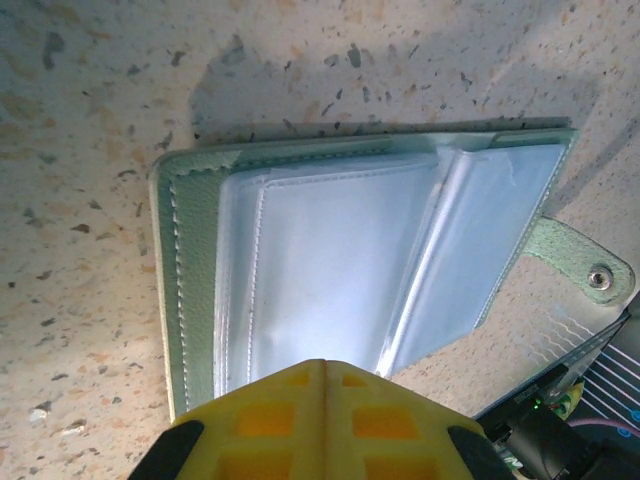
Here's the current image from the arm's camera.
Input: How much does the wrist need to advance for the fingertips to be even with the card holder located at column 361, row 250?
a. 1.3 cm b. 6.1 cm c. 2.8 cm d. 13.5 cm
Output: c
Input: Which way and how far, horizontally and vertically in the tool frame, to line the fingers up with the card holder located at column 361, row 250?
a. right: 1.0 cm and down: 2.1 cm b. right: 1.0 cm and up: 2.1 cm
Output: b
